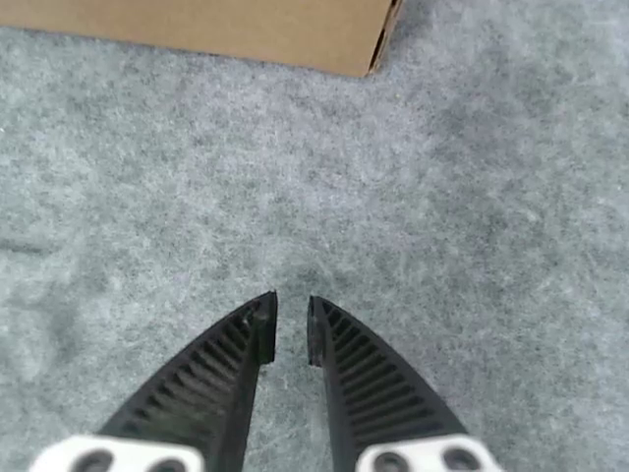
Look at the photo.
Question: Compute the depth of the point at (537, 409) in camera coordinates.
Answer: 141 millimeters

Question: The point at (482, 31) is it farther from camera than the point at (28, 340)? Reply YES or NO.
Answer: YES

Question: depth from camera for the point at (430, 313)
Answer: 144 millimeters

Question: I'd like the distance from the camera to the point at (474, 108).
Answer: 155 millimeters

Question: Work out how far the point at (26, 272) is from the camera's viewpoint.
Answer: 142 millimeters

